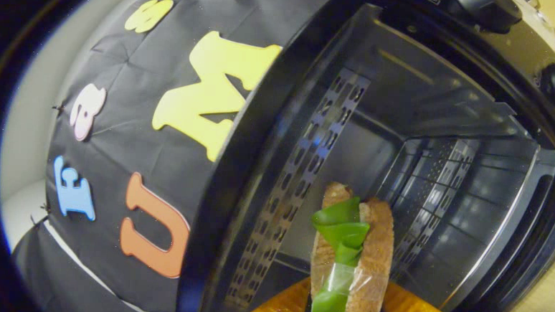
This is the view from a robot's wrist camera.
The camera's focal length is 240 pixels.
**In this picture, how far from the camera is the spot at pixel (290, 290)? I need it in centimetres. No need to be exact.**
The camera is 11cm from the spot at pixel (290, 290).

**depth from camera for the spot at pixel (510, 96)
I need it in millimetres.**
Looks like 72mm.

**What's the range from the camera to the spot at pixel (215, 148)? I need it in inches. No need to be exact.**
The depth is 22in.

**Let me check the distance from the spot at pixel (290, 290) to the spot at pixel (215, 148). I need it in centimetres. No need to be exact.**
My estimate is 49cm.

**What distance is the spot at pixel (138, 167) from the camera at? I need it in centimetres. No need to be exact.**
About 60cm from the camera.

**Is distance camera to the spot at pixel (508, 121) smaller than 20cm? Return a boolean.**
true

